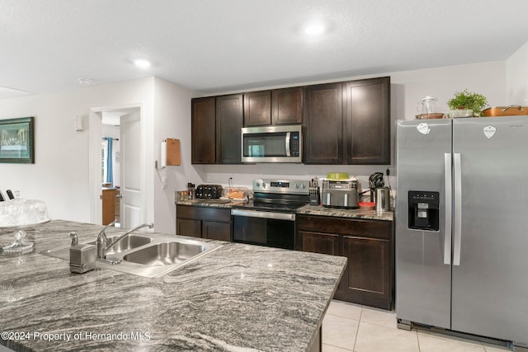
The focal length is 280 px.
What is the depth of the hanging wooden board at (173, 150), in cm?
341.0
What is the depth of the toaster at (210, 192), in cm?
372.9
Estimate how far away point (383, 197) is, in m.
2.777
